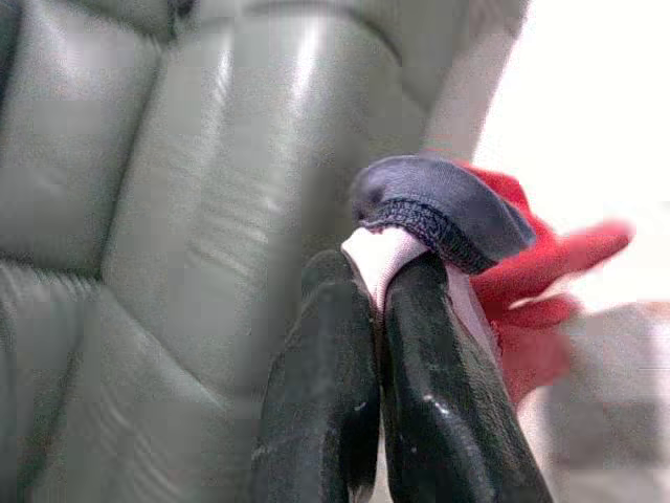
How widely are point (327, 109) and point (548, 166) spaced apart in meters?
0.429

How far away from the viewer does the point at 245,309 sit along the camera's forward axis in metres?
0.560

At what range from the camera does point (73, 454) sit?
0.795 m

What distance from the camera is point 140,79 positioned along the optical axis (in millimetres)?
861

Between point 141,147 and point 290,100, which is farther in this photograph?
point 141,147

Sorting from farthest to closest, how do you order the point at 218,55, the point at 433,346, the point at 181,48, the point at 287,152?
the point at 181,48 → the point at 218,55 → the point at 287,152 → the point at 433,346

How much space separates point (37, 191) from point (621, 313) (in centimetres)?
106.3

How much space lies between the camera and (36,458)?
844 mm

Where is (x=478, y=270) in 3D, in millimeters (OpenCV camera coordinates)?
(30, 4, 88)

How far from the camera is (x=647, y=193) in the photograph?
0.629 m

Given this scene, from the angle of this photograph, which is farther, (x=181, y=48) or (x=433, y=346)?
(x=181, y=48)

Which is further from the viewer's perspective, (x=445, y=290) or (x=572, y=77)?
(x=572, y=77)

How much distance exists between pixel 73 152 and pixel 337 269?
939mm

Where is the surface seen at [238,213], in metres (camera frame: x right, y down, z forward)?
(-0.137, -0.053, 0.578)

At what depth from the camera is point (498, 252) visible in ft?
0.280

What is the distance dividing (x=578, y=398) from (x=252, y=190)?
1.884 feet

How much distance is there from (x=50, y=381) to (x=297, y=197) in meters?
0.684

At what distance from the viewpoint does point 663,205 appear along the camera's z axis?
61.2 centimetres

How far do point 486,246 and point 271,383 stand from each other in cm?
4.9

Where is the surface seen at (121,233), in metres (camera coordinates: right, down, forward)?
(-0.436, -0.037, 0.844)

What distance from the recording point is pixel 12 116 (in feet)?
2.707

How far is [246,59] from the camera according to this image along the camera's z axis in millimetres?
653

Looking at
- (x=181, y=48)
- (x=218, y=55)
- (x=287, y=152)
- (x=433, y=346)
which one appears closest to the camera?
(x=433, y=346)
